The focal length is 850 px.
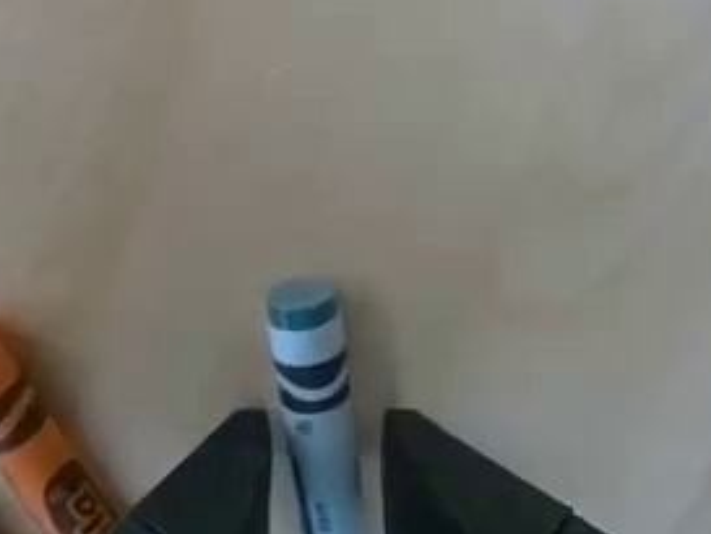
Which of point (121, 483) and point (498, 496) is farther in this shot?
point (121, 483)

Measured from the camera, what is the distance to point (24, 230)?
9.0 cm

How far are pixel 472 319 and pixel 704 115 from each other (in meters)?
0.036

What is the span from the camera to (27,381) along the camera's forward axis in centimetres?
9.5

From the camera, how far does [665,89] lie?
0.103m

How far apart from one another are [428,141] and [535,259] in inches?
0.82

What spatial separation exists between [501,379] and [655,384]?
0.072 ft

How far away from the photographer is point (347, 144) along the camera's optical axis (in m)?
0.096

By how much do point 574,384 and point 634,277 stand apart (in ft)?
0.052

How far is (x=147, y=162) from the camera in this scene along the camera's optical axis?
3.60 inches

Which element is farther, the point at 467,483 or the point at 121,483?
the point at 121,483

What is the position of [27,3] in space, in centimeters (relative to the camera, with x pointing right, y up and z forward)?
(-3.3, 2.7, 8.3)

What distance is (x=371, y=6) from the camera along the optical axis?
0.300 ft

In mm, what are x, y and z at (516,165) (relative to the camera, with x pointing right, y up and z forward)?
(18, 12, 102)

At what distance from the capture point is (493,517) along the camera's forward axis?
75 millimetres

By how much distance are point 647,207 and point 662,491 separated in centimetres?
4.4

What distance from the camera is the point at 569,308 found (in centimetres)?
11.0

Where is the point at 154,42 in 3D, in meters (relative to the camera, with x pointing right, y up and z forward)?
(-0.021, 0.023, 0.087)

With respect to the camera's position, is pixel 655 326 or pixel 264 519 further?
pixel 655 326

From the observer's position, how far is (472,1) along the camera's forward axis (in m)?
0.094

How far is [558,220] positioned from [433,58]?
2.6 centimetres
